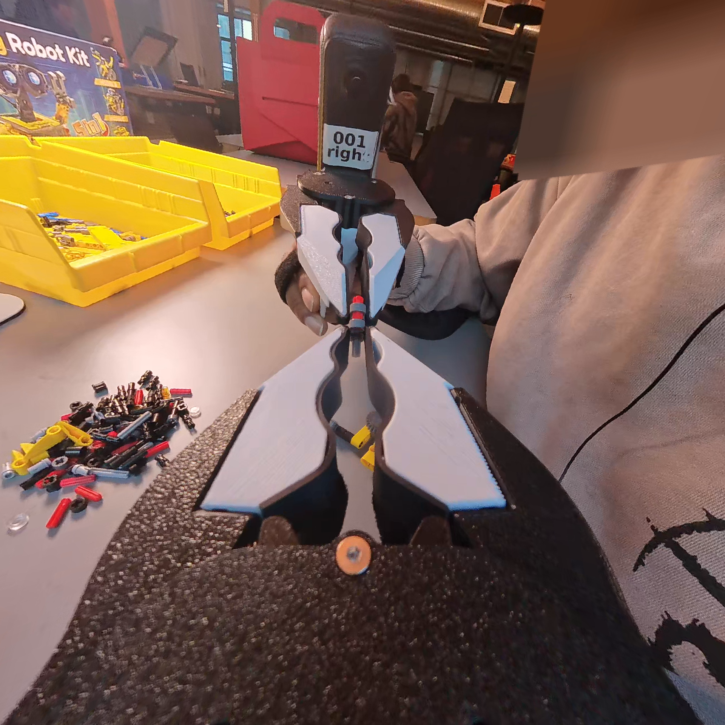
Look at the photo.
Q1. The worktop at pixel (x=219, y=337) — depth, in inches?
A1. 12.8

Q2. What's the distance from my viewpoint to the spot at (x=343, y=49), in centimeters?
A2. 17.5

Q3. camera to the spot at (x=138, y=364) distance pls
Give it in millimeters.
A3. 276

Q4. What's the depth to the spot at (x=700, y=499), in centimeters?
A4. 15.2

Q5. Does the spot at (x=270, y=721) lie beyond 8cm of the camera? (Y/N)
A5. N

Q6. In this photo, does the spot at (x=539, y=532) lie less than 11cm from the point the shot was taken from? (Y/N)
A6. Y

